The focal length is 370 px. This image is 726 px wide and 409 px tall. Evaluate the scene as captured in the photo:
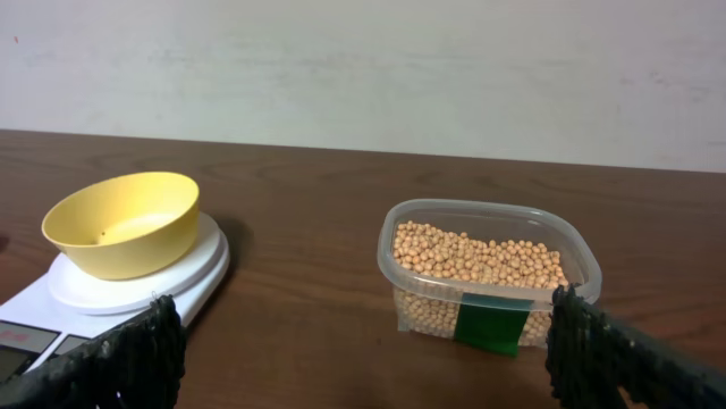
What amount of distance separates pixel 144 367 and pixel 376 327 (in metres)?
0.244

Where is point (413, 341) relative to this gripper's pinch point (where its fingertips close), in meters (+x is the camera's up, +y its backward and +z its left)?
(-0.075, -0.196, -0.043)

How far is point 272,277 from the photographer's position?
36.0 cm

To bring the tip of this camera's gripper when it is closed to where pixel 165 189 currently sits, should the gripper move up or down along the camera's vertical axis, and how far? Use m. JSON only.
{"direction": "up", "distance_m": 0.048}

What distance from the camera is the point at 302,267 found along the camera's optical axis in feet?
1.214

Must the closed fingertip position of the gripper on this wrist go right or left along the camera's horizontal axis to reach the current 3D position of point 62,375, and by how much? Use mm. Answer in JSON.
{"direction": "left", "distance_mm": 50}

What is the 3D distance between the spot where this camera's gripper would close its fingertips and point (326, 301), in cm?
24.3

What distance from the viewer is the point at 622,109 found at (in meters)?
0.539

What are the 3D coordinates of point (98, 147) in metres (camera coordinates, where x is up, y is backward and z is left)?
(0.102, -0.668, 0.479)

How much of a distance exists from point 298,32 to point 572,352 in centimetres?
55.9

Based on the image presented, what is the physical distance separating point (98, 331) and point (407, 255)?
242 millimetres

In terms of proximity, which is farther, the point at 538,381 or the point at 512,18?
the point at 512,18

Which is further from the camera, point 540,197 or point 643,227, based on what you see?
point 540,197

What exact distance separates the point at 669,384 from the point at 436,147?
56.5cm

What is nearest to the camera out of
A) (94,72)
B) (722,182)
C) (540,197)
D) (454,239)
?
(454,239)

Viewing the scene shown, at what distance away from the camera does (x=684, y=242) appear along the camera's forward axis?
38.8cm

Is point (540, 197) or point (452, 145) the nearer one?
point (540, 197)

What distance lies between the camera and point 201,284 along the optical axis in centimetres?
31.7

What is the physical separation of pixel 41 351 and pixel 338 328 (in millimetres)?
215

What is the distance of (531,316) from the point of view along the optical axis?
25.2 centimetres

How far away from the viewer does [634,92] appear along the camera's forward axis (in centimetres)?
52.6

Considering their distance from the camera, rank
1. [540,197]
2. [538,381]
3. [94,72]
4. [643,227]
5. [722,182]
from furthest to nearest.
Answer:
[94,72] > [722,182] > [540,197] > [643,227] > [538,381]

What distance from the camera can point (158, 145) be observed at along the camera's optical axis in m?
0.665

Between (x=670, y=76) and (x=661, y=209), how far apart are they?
203mm

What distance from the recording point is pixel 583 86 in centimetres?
53.1

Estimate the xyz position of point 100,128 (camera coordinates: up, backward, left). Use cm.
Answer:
(13.7, -68.1, 48.4)

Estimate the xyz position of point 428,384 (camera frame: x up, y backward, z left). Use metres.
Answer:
(-0.129, -0.260, -0.049)
